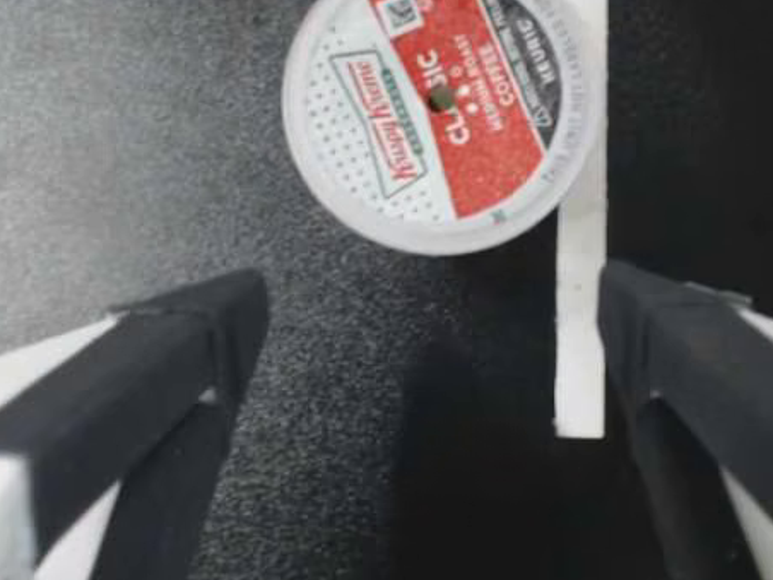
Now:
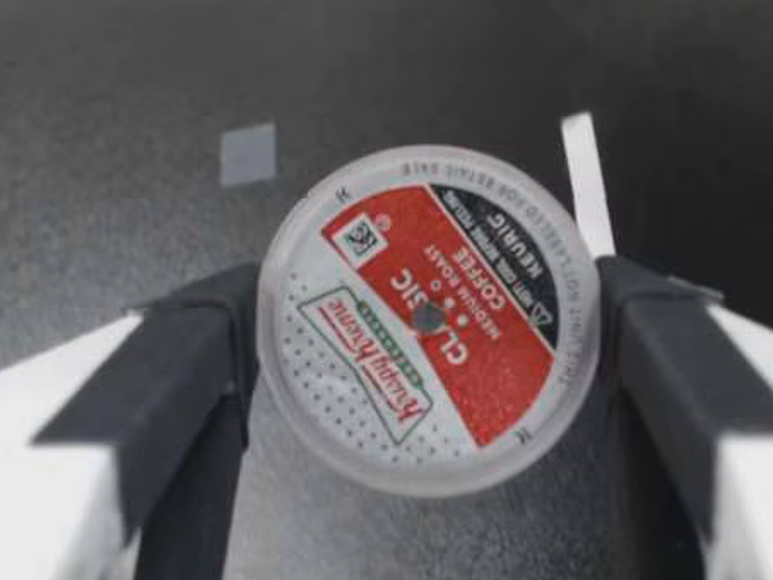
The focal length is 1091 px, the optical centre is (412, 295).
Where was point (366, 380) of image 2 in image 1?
moved
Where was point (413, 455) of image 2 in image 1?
moved
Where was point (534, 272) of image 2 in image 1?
moved
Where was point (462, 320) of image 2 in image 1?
moved
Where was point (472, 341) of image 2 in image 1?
moved
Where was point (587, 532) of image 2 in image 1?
[513, 355]
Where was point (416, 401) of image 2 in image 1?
moved
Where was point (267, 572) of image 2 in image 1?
hidden
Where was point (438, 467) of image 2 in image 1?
moved
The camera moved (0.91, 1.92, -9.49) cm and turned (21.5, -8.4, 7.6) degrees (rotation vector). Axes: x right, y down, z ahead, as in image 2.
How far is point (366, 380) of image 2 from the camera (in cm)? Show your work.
Same point in image 1: it moved, so can't triangulate
Depth by eye ≈ 11.7 cm
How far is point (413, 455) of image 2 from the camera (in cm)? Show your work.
Same point in image 1: it moved, so can't triangulate
Depth by eye ≈ 11.6 cm
